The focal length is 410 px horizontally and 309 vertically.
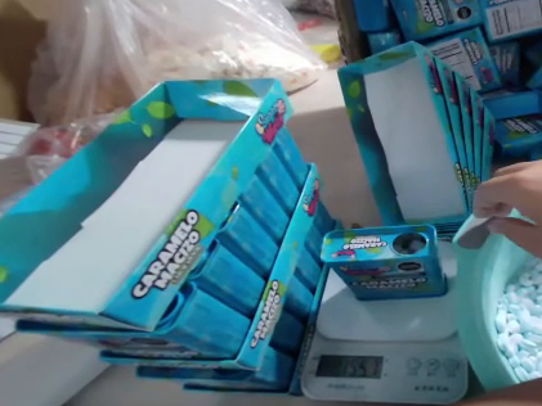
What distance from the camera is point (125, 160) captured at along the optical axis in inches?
12.50

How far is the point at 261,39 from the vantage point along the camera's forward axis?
2.248ft

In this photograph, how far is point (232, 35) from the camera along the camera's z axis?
0.667m

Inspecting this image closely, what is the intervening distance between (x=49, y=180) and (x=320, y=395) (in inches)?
10.43

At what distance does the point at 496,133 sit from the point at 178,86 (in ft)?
1.027

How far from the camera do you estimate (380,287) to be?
31.5cm

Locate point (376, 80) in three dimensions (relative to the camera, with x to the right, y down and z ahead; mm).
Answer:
(101, -162, 402)

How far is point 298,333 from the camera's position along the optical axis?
1.144 ft

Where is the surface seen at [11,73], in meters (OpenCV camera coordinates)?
(-0.351, -0.251, 0.786)

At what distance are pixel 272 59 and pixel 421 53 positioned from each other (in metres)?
0.385

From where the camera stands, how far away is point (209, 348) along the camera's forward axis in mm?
251

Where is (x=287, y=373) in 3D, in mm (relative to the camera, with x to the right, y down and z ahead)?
(13, 174, 328)

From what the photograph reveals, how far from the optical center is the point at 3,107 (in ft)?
2.518

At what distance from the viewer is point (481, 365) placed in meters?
0.210

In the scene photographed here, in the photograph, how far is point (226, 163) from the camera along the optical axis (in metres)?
0.247
